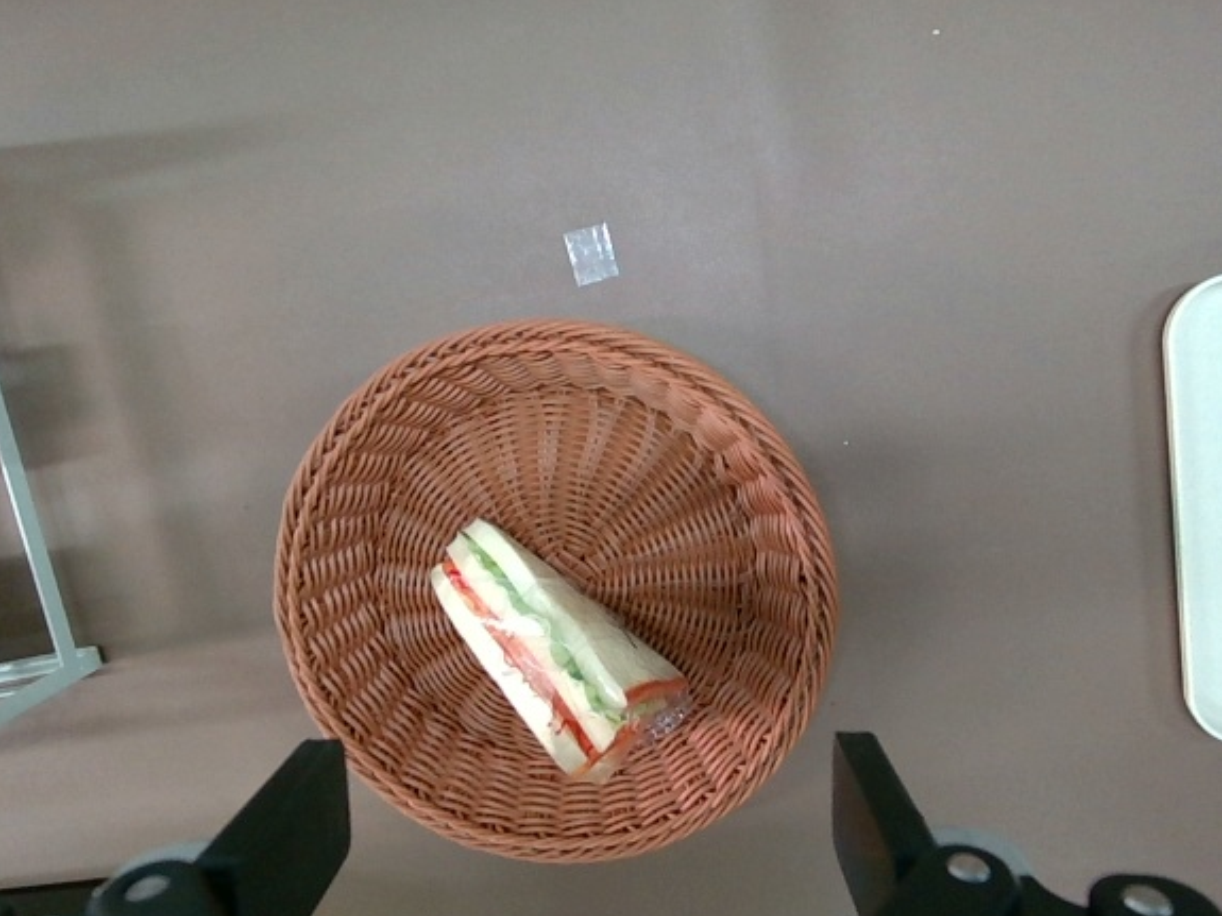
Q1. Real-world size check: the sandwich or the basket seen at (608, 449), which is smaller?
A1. The sandwich.

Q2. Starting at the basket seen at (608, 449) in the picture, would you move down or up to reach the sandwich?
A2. Down.

